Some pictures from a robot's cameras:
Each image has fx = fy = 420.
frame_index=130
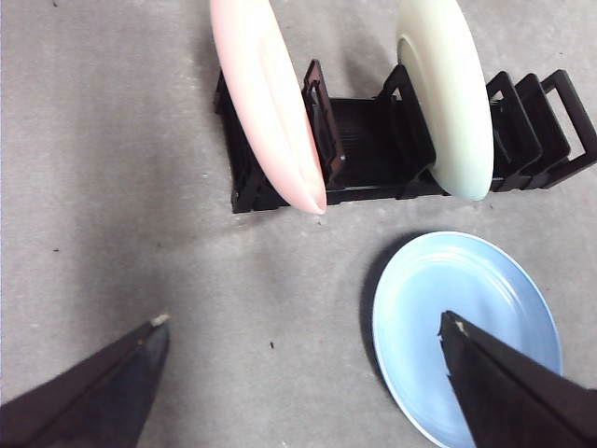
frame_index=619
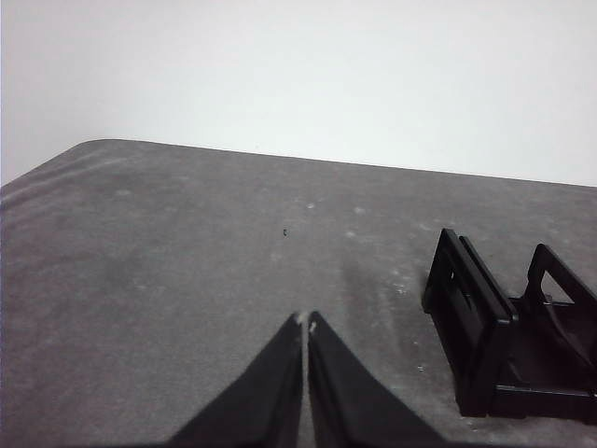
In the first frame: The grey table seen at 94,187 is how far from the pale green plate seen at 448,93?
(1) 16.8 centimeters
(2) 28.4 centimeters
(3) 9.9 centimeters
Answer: (2)
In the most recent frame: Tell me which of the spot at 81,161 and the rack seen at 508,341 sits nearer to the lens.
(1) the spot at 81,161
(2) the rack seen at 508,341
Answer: (2)
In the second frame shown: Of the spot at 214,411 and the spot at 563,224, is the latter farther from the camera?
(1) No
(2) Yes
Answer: (2)
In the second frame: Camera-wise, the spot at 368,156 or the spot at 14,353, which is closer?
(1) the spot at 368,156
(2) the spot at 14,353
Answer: (2)
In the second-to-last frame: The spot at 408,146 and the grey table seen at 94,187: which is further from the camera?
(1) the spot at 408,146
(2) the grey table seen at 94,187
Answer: (1)
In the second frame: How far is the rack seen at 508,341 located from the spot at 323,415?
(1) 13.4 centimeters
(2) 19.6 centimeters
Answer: (2)
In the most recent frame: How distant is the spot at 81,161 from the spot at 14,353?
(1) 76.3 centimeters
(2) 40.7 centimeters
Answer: (2)
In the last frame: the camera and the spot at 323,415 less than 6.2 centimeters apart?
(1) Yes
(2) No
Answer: (2)
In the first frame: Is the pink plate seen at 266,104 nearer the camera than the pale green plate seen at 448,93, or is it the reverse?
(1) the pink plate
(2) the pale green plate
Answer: (1)
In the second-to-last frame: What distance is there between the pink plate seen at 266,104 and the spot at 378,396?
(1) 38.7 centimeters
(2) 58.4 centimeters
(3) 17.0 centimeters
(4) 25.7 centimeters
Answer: (4)
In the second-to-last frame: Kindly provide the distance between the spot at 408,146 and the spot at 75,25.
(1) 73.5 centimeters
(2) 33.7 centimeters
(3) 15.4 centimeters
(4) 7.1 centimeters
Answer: (2)
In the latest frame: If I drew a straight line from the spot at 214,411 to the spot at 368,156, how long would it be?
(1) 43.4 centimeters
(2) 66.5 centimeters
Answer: (2)
